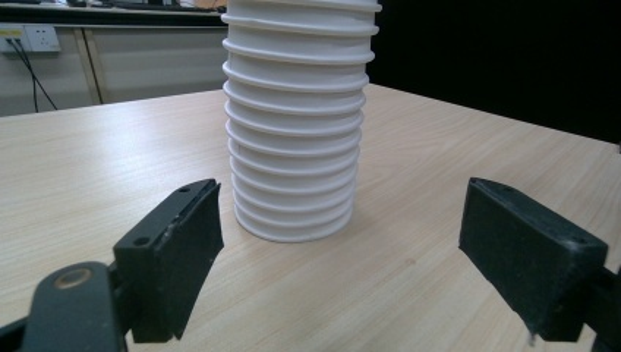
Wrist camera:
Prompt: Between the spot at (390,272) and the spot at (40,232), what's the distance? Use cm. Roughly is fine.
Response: 22

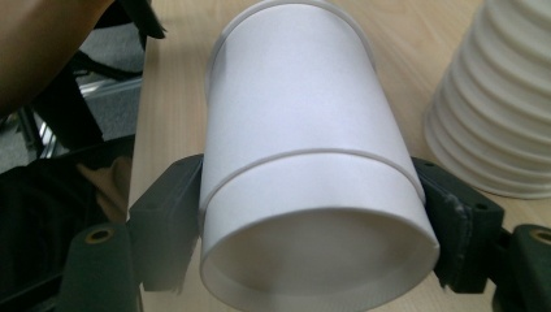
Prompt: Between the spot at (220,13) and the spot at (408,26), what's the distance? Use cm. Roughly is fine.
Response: 19

